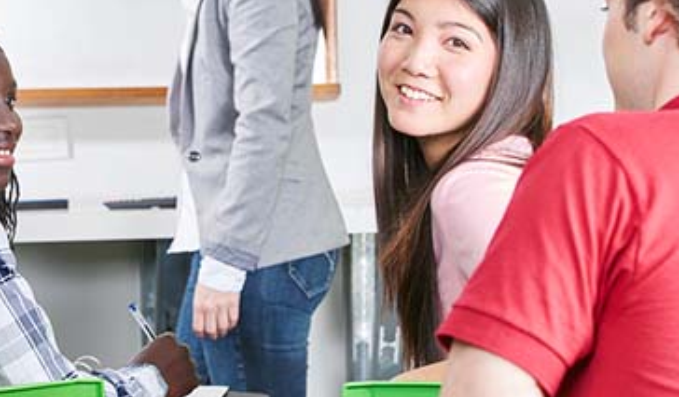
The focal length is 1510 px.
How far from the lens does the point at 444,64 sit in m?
2.10

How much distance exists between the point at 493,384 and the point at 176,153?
2818mm

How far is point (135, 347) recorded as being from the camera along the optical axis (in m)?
3.97

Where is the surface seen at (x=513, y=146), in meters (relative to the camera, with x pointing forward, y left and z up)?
(2.04, -0.23, 0.07)

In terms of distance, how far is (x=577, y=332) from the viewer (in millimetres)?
1120

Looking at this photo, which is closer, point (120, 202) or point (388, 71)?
point (388, 71)

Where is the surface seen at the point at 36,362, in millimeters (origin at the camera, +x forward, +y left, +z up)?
(1925, 389, -211)

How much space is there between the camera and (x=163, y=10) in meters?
3.85

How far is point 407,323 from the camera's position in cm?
211

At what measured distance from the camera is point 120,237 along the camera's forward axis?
11.4ft

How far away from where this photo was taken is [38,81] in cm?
380

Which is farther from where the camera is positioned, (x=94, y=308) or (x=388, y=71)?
(x=94, y=308)

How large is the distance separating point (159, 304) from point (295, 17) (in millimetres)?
1096

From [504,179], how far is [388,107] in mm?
286

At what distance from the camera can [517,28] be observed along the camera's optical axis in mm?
2103

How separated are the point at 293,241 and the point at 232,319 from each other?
20 cm

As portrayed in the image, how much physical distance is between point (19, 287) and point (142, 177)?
6.31ft

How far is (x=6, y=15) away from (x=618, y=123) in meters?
2.89

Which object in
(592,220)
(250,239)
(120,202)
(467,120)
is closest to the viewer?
(592,220)

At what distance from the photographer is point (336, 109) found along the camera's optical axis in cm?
396

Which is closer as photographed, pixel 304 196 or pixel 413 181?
pixel 413 181

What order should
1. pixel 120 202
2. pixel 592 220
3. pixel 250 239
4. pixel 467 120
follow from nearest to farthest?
pixel 592 220 < pixel 467 120 < pixel 250 239 < pixel 120 202

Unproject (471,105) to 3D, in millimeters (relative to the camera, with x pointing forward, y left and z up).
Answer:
(2113, -183, 130)
